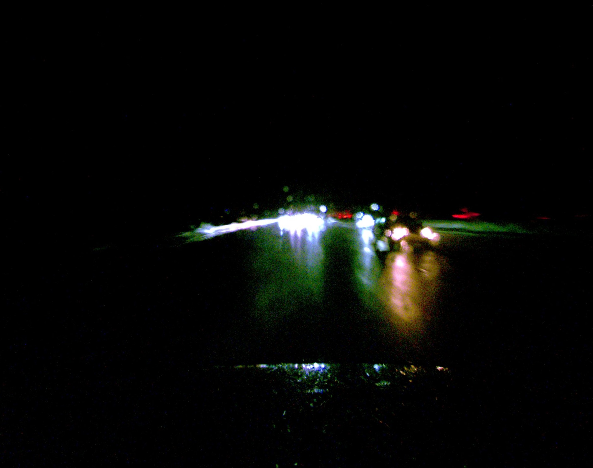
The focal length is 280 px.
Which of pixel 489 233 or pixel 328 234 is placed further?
pixel 328 234

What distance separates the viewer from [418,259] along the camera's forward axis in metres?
10.4

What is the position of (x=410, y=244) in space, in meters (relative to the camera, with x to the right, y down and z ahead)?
(5.84, 0.55, 15.07)

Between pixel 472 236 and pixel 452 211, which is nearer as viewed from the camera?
pixel 472 236

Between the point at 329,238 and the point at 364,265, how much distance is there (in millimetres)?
10313

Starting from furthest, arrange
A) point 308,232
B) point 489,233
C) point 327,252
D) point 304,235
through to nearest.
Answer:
point 308,232 → point 304,235 → point 489,233 → point 327,252

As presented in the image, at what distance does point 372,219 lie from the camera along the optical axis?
54.0 ft

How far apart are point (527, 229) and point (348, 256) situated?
1059 cm

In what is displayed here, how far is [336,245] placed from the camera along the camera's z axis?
50.3 feet

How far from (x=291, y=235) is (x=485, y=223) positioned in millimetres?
13476

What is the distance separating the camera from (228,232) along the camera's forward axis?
24.8 meters

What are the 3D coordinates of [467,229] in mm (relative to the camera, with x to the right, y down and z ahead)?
(11730, -365, 20495)

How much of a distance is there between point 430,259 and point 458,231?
1252cm

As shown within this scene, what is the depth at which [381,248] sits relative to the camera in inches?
550

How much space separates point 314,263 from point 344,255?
7.43 feet

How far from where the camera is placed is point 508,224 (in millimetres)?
16880

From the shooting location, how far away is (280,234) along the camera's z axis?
26639 millimetres

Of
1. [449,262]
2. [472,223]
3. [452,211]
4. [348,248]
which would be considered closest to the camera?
[449,262]

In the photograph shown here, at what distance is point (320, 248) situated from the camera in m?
14.4

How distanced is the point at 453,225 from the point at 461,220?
1135mm

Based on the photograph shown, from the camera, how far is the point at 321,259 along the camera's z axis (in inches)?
429

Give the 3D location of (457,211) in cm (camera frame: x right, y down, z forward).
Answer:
(3407, -484, 6284)

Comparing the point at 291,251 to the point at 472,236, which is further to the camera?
the point at 472,236
